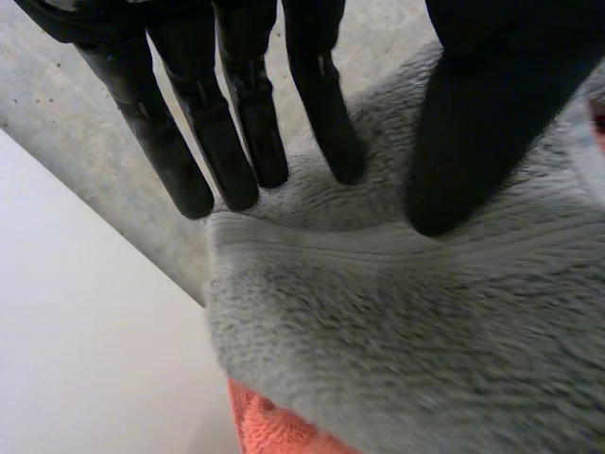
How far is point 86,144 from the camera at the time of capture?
475mm

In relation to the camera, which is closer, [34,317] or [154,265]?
[34,317]

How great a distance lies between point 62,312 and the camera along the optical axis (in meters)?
0.40

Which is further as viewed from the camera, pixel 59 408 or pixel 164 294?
pixel 164 294

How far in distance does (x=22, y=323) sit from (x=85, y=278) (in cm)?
7.3

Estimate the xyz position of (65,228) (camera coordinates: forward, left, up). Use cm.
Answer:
(44.6, 28.8, 0.2)

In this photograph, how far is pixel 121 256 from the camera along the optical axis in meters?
0.46

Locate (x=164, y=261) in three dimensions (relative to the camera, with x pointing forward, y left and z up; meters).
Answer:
(0.485, 0.183, -0.041)

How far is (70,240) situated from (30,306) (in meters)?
0.09

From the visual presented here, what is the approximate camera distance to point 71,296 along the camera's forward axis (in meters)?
0.41

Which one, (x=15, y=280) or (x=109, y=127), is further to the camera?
(x=109, y=127)

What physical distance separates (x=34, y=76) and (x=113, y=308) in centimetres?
31.7

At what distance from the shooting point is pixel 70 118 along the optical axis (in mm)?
472

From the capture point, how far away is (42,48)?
466mm

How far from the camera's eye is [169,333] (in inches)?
16.88

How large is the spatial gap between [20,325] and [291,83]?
1.332 ft

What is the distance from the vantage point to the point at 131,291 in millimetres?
437
